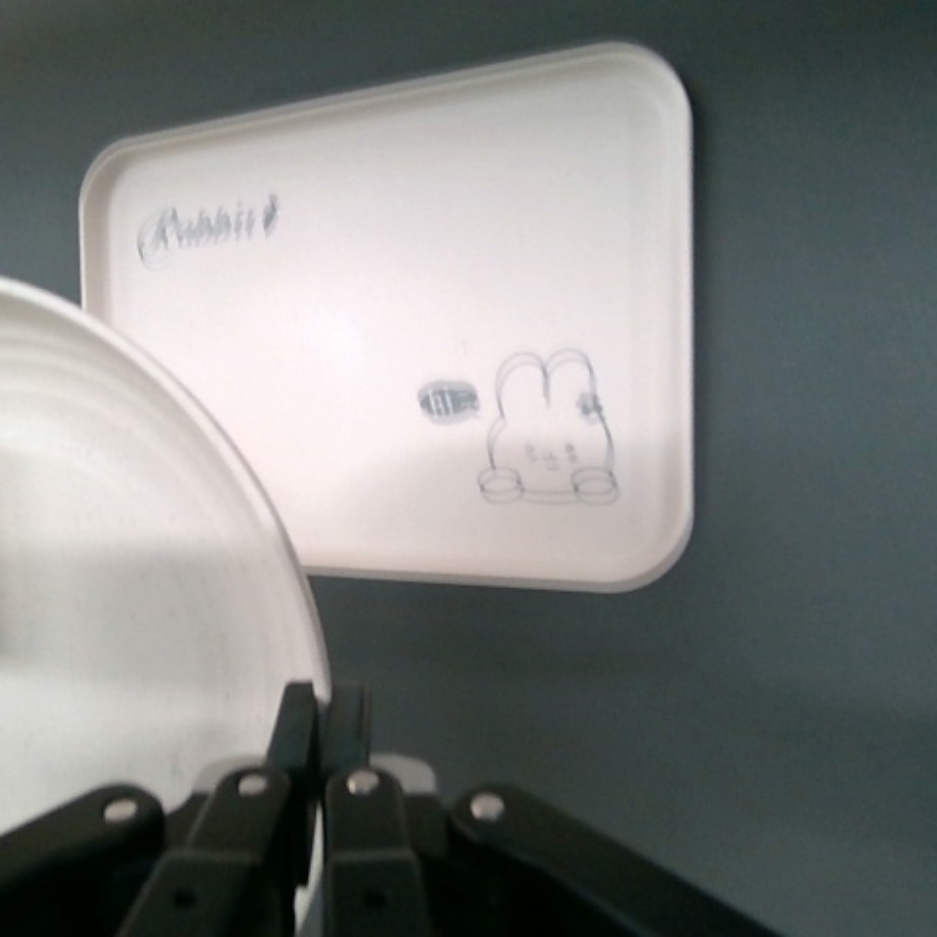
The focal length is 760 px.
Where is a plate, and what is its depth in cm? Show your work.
Position in the image: (418, 287)
Endpoints: (384, 89), (389, 577)
Size in pixels = √((389 - 384)² + (577 - 89)²) = 488 px
Physical size ≈ 22.5 cm
Depth = focal length · physical size / size in pixels = 760 · 22.5 / 488 = 35.0 cm
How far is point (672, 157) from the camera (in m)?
0.300
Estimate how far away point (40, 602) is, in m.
0.200
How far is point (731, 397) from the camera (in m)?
0.300
